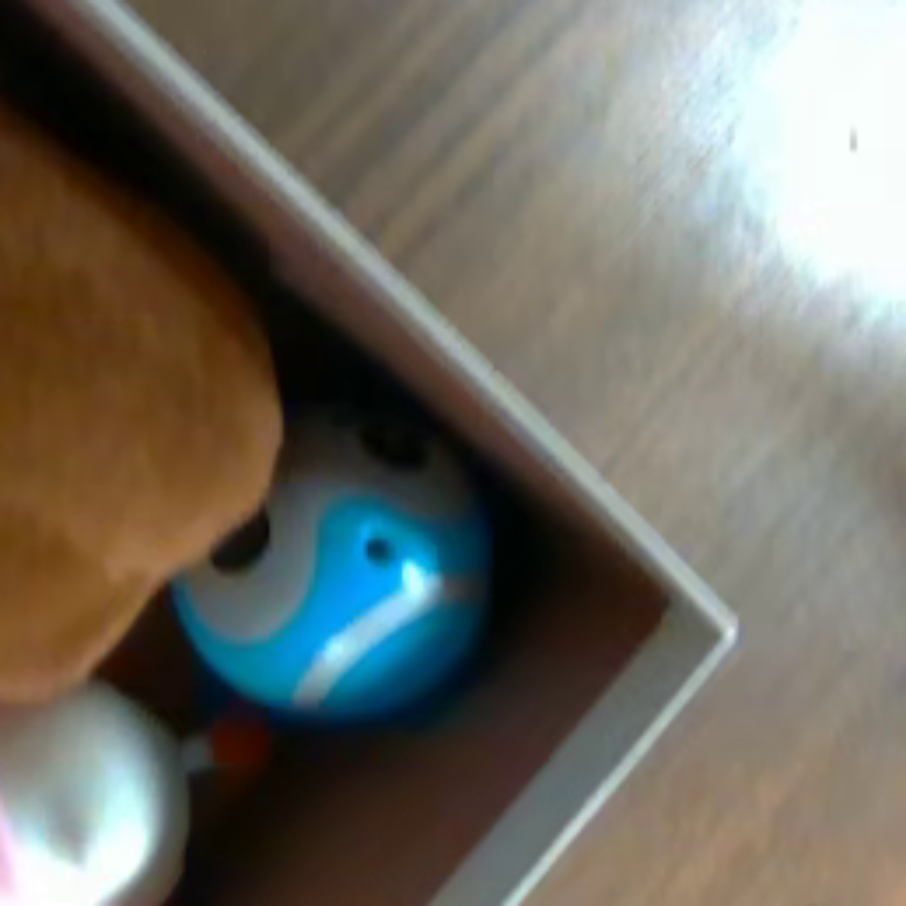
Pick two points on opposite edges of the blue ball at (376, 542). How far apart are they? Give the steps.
Actual size ≈ 5.5 cm
Edge pixels: (261, 704), (446, 445)
Size in pixels = sqrt((446 - 261)^2 + (704 - 445)^2) = 318 px
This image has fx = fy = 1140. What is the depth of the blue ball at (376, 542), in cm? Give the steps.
Depth = focal length * actual size / size in pixels = 1140 * 5.5 / 318 = 19.7 cm
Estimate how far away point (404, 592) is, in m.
0.188
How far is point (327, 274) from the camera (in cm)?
16.2
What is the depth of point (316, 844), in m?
0.212
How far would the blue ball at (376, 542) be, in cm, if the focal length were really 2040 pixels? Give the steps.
Depth = focal length * actual size / size in pixels = 2040 * 5.5 / 318 = 35.3 cm
